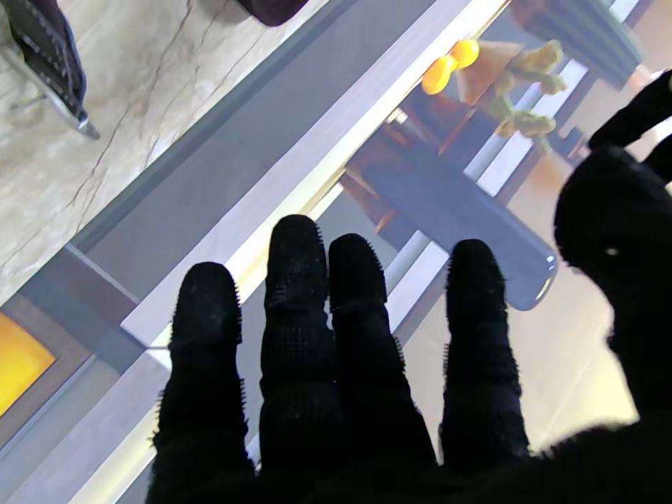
Input: Can you tell how far the point at column 74, row 269 is from the camera? Give it in inches.
Output: 14.4
Input: Can you tell how far the point at column 546, row 313 is from the camera? Give it in inches.
Output: 15.4
Input: Can you tell how far the point at column 199, row 294 is from the camera? Give it in inches.
Output: 3.8
Input: Can you tell how far the point at column 8, row 115 is from the camera? Give it in inches.
Output: 8.4
Input: Can you tell how far the point at column 246, row 259 is from the camera? Give it in inches.
Output: 14.9
